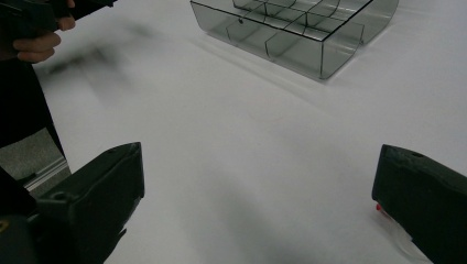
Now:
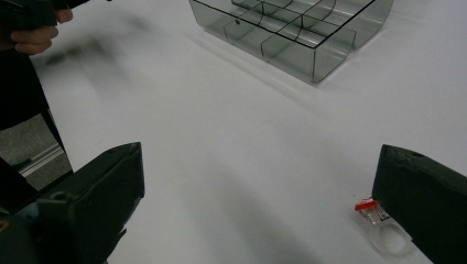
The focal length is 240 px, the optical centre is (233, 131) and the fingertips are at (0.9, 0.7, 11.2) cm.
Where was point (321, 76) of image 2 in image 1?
[329, 72]
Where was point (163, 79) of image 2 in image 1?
[165, 83]
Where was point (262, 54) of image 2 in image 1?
[267, 53]
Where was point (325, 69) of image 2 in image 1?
[333, 66]
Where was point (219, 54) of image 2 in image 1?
[222, 56]
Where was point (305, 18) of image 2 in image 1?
[310, 15]
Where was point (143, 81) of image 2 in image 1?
[145, 86]
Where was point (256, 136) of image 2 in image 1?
[261, 136]
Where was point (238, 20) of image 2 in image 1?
[241, 19]
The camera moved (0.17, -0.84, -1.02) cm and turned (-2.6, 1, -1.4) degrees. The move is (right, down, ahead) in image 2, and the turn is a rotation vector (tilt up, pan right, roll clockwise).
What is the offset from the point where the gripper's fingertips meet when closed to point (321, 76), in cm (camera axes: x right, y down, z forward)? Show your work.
Same point in image 1: (329, 72)
Lens distortion: small
Without the rotation = (329, 72) rotated by (2.6, -1, 1.4) degrees = (327, 63)
Parallax in y = 63 - 76 = -13 px
Pixels from centre = 63 - 131 = -68 px
Depth = (focal length * move down - pixels from centre * move ahead) / parallax = (240 * (-0.84) - (-68) * (-1.02)) / (-13) = (-201.6 - 69.36) / (-13) = -270.96 / (-13) = 20.8 cm
Right of the camera = (x - centre x) * depth / focal length = (321 - 233) * 20.8 / 240 = 7.6 cm
Down from the camera = (y - centre y) * depth / focal length = (76 - 131) * 20.8 / 240 = -4.8 cm
From the fingertips = (right, down, depth) - fingertips = (7.6, -4.8, 20.8) - (0.9, 0.7, 11.2) = (6.7, -5.5, 9.6) cm
Between the fingers? no
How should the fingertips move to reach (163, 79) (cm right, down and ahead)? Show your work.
Same point in image 1: (165, 83)
Lens distortion: small
Without the rotation = (165, 83) rotated by (2.6, -1, 1.4) degrees = (161, 70)
Parallax in y = 70 - 79 = -9 px, too small to triangulate
Depth by eye ≈ 27.7 cm
Right of the camera = (x - centre x) * depth / focal length = (163 - 233) * 27.7 / 240 = -8.1 cm
Down from the camera = (y - centre y) * depth / focal length = (79 - 131) * 27.7 / 240 = -6.0 cm
From the fingertips = (right, down, depth) - fingertips = (-8.1, -6.0, 27.7) - (0.9, 0.7, 11.2) = (-9.0, -6.7, 16.5) cm
Between the fingers? no
